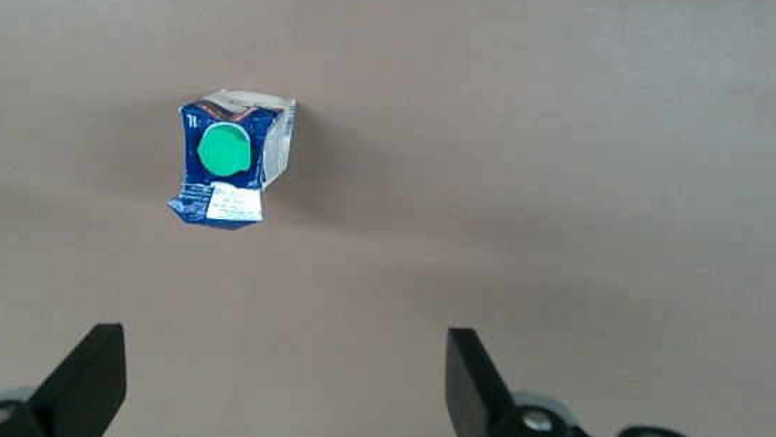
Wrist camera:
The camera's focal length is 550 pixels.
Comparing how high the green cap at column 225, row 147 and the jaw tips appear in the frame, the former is higher.
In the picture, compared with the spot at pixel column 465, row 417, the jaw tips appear higher.
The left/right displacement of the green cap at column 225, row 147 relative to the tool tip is 5 centimeters to the left.
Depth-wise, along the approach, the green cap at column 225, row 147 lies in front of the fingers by 19 centimeters.
